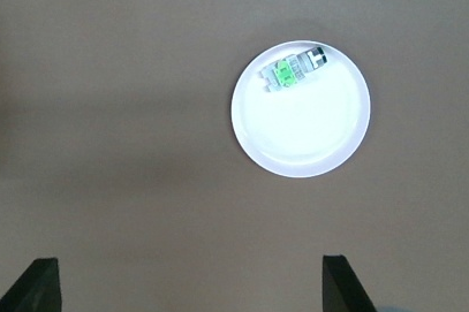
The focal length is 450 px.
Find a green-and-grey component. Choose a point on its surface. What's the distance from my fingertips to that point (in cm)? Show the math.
Where the fingertips would meet: at (190, 265), depth ~ 16.4 cm
Green-and-grey component: at (290, 69), depth ~ 57.0 cm
Forward = object depth - fingertip depth = 57.0 - 16.4 = 40.6 cm
Right of the fingertips ~ 10.1 cm
Down from the fingertips ~ -10.3 cm
Straight-line distance = sqrt(forward**2 + right**2 + down**2) = sqrt(40.6**2 + 10.1**2 + (-10.3)**2) = 43.1 cm
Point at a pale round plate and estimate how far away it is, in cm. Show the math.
Location: (301, 130)
Edges: (232, 108), (369, 108)
Span in the image = 369 - 232 = 137 px
Actual span ~ 18.2 cm
Distance from the camera = focal length * actual span / span in the image = 450 * 18.2 / 137 = 59.8 cm
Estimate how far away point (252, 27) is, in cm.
59.3
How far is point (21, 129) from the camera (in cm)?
62.1
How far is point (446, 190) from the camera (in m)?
0.622
